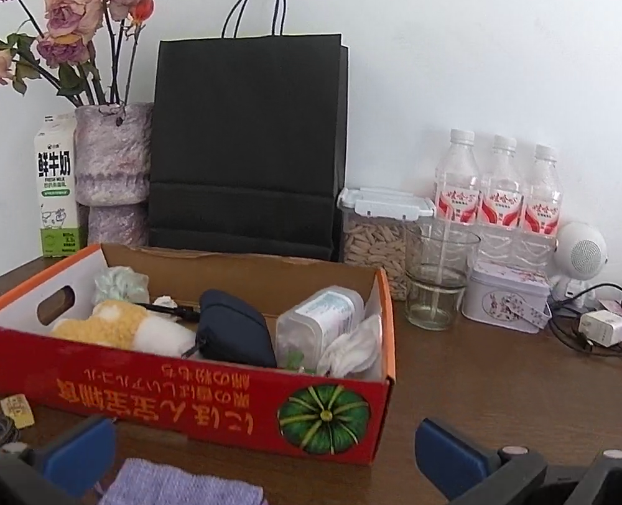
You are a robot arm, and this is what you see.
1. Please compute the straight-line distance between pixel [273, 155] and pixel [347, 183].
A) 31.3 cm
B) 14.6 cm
B
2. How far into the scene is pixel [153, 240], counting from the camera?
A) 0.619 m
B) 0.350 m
A
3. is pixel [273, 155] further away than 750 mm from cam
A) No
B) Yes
A
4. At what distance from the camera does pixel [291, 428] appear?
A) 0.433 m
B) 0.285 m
B
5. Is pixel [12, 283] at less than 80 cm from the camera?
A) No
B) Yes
B
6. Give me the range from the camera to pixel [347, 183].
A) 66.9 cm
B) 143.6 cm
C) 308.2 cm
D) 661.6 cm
A
